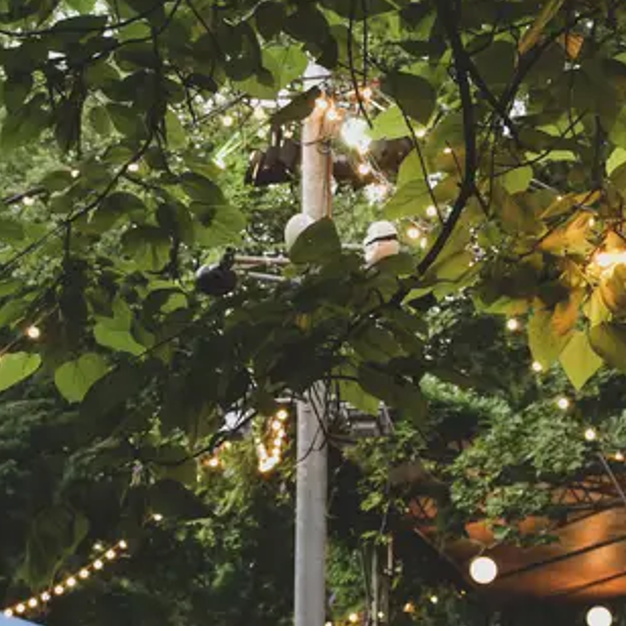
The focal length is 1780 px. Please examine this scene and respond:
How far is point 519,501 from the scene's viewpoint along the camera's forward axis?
16974 mm

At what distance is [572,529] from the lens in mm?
18540

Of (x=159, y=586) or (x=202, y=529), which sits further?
(x=159, y=586)

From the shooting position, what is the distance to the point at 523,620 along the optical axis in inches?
1214

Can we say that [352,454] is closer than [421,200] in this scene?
No

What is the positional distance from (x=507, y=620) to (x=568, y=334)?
19692 millimetres

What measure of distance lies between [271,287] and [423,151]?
48 cm

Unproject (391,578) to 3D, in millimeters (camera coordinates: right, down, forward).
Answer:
(904, 3066, 20554)

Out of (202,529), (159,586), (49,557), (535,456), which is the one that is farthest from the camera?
(159,586)

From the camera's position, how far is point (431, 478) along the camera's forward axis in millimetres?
18512

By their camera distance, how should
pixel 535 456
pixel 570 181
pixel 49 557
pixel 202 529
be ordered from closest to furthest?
pixel 49 557 → pixel 570 181 → pixel 535 456 → pixel 202 529

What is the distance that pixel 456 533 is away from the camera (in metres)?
18.3

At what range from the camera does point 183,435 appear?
12.5ft

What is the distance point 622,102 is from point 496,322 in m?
10.4

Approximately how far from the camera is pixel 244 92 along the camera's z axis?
4.33m

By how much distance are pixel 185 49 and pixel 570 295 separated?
107 centimetres

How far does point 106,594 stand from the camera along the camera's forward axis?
2724 centimetres

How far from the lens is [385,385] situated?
151 inches

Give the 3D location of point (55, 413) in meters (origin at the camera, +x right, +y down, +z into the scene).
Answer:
(-3.67, 1.44, 25.36)

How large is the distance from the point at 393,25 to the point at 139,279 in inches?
58.3

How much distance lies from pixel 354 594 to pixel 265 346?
20146mm

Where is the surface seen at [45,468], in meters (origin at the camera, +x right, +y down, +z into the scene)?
(-3.73, 2.17, 24.79)

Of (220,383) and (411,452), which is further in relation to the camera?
(411,452)
